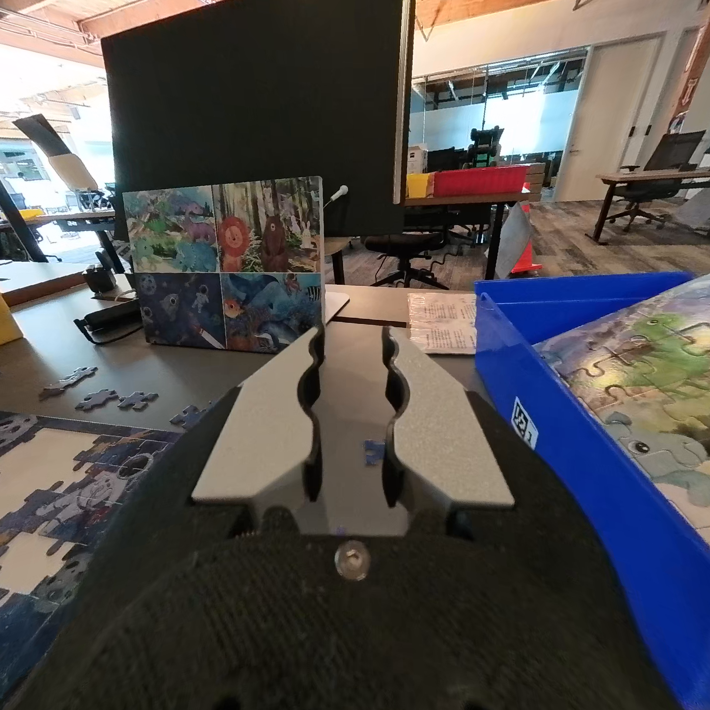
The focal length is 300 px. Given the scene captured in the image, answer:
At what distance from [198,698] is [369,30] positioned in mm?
514

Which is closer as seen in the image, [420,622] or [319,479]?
[420,622]

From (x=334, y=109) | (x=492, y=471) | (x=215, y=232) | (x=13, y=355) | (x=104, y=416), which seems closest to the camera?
(x=492, y=471)

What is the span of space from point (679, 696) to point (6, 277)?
136.0 centimetres

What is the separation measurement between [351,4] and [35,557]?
599 millimetres

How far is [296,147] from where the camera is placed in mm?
383

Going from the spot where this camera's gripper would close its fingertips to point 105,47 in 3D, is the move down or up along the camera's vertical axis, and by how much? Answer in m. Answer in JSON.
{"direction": "up", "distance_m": 0.435}

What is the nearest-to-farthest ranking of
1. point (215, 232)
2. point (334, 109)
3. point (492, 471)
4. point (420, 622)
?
point (420, 622) → point (492, 471) → point (334, 109) → point (215, 232)

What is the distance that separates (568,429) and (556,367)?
150mm

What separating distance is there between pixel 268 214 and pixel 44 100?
24.071 ft

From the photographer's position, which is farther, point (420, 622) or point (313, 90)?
point (313, 90)

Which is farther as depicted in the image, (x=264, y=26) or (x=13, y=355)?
(x=13, y=355)

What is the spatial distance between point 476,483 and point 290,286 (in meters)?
0.363

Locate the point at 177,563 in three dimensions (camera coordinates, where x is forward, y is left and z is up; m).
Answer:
(0.053, 0.031, -0.037)

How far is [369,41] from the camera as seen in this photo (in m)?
0.342

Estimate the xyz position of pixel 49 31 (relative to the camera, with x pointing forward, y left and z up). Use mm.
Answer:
(4374, 4488, 4754)

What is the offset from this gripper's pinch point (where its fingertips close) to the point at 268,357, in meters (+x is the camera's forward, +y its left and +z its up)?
(0.264, 0.121, -0.018)

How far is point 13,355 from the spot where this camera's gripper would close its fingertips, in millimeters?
638

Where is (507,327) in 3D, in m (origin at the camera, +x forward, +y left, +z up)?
(0.238, -0.121, 0.022)

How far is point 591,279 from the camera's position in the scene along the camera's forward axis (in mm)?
308

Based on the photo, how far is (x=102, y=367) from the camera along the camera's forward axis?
428 millimetres

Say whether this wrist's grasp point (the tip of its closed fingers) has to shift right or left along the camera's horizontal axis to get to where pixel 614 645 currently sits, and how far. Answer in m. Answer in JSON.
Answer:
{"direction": "right", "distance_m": 0.039}

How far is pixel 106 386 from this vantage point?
385 mm

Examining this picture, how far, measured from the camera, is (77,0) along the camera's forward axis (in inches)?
161.42

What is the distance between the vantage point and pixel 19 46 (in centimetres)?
413.9

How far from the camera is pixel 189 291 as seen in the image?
1.419 feet

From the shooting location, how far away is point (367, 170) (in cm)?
36.7
